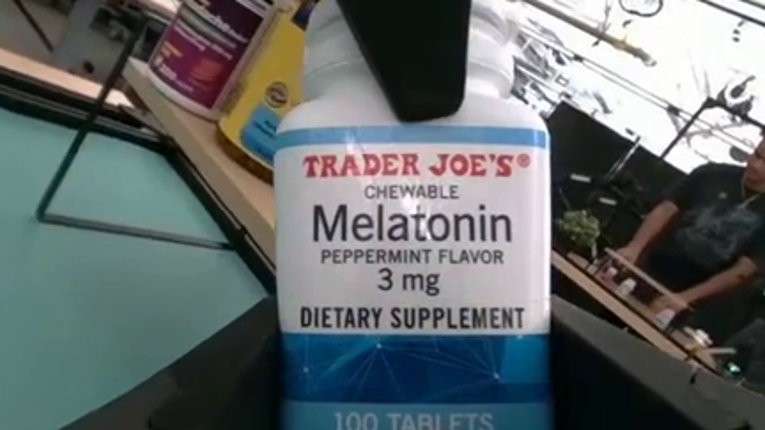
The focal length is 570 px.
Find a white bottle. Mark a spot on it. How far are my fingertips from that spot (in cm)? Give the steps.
Where the fingertips would meet: at (404, 316), depth ≈ 10.9 cm
White bottle: at (415, 252), depth ≈ 8.7 cm
Ahead = object depth - fingertip depth = 8.7 - 10.9 = -2.2 cm
Right of the fingertips ≈ 0.0 cm
Down from the fingertips ≈ -1.4 cm
Total distance = √(ahead² + right² + down²) = √((-2.2)² + 0.0² + (-1.4)²) = 2.6 cm
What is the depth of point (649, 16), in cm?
396.6
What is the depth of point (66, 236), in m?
0.437
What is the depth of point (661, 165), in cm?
369.4
